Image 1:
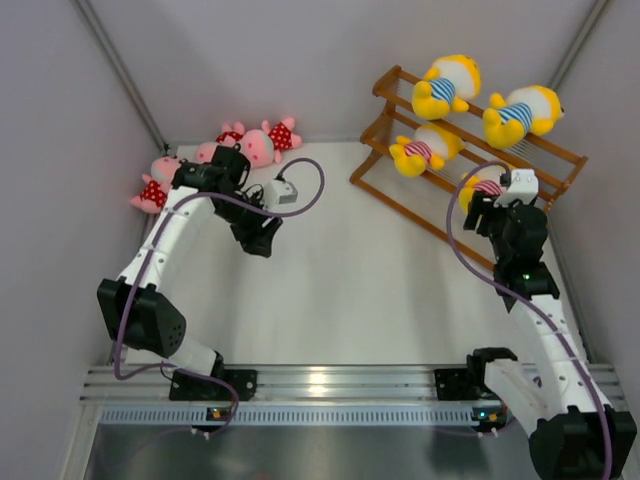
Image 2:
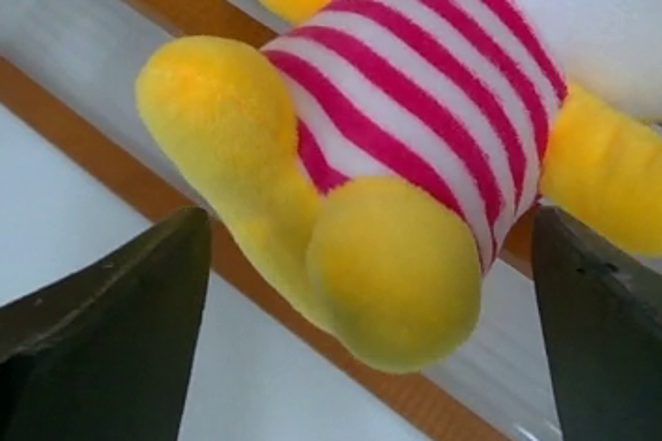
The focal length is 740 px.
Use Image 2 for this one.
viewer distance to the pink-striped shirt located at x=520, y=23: 172 millimeters.
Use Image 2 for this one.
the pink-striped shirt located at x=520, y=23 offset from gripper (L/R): Right: 35 millimeters.
